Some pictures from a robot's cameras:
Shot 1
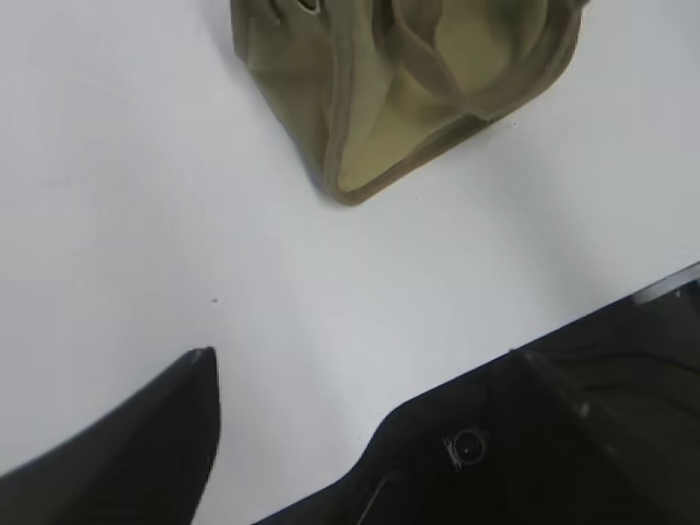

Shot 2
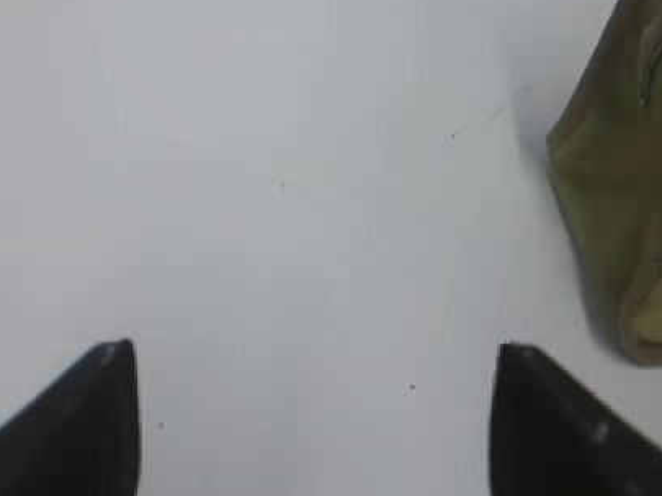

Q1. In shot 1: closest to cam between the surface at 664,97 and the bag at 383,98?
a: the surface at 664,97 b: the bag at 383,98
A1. b

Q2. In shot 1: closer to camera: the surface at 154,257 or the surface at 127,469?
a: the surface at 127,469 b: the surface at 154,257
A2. a

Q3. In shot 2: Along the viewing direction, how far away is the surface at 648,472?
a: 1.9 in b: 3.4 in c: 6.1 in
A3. b

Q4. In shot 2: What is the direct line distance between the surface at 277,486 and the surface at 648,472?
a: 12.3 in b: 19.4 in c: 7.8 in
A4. a

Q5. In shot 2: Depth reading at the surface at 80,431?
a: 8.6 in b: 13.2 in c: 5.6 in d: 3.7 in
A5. d

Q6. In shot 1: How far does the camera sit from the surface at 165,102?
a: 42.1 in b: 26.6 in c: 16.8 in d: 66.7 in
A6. c

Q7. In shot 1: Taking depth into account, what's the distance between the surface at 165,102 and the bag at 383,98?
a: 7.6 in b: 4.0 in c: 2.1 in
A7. a

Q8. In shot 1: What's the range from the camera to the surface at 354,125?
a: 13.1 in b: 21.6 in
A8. a

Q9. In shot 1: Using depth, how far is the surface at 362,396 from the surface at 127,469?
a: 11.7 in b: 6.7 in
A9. a

